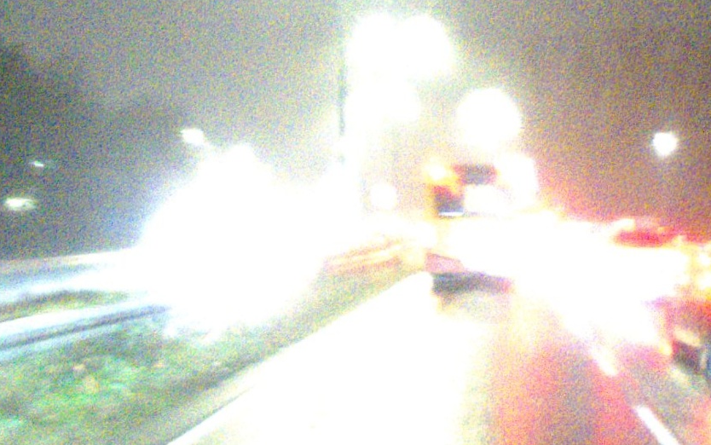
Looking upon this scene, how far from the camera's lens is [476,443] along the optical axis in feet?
32.2

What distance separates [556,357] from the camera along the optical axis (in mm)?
16702

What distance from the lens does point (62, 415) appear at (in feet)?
35.0

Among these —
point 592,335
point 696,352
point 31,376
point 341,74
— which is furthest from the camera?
point 341,74

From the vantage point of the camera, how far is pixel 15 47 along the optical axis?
8508 millimetres

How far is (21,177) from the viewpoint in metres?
8.50

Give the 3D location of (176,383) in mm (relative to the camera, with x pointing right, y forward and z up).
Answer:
(-1700, 13040, -1459)

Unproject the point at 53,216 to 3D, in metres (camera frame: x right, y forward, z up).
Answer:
(-13.29, 59.69, 0.26)

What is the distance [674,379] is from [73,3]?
851cm

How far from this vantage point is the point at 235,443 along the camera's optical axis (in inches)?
381

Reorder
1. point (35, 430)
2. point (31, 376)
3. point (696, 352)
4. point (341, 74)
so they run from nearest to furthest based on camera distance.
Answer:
point (35, 430)
point (31, 376)
point (696, 352)
point (341, 74)

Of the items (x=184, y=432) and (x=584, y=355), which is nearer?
(x=184, y=432)

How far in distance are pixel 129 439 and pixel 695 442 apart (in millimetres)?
4100

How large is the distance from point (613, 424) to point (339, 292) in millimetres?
18649

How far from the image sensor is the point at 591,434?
10.5m

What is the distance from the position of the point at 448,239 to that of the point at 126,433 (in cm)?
2623

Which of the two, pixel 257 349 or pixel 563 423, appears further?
pixel 257 349

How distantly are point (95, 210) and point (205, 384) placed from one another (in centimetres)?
4994

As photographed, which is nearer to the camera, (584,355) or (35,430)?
(35,430)

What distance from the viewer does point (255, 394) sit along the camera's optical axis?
12.4 m

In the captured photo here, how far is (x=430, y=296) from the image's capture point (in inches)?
1413

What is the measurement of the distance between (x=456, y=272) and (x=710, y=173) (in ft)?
63.3

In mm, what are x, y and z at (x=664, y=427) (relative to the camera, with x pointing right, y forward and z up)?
(2412, 11223, -1535)
